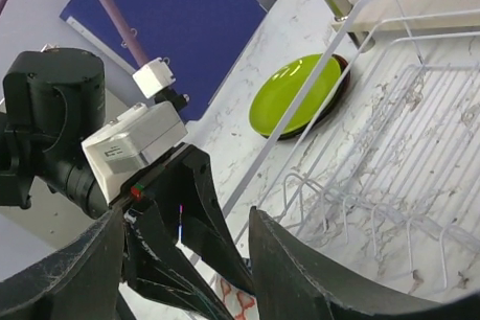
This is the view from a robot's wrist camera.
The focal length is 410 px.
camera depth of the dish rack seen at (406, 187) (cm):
42.0
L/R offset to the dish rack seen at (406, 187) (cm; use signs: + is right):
22.5
